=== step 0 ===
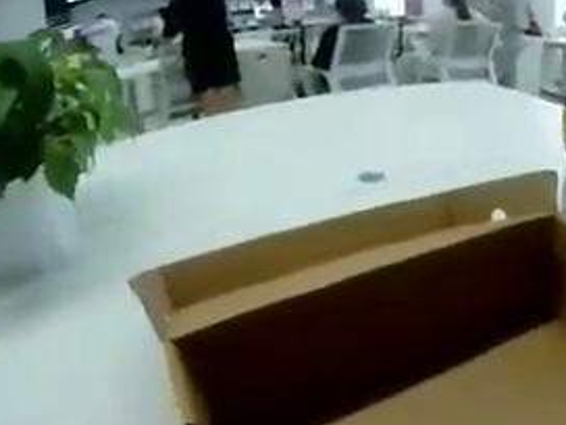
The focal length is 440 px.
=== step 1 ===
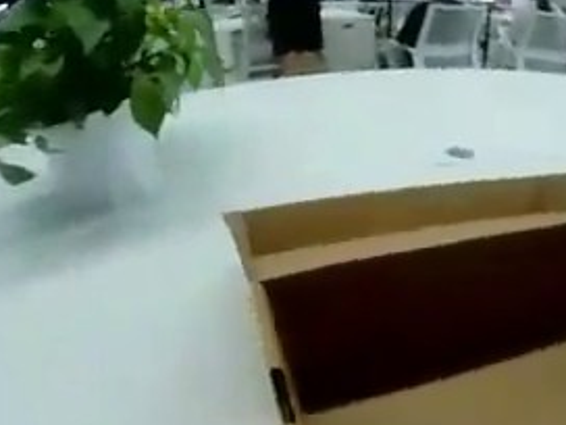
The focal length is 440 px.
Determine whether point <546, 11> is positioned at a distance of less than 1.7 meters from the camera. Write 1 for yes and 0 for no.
0
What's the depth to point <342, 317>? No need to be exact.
Close to 0.24 meters.
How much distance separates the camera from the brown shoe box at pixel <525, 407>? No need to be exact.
0.22 meters from the camera.
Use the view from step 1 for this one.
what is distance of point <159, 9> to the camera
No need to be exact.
The depth is 0.52 meters.
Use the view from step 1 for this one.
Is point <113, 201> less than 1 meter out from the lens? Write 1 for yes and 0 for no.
1
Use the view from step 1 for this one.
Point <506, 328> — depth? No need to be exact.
Looks like 0.26 meters.
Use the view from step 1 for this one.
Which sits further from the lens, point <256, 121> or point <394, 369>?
The farther one is point <256, 121>.
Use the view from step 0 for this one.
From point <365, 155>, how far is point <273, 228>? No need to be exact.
About 0.25 meters.
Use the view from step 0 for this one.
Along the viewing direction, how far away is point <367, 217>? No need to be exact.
0.42 meters or so.
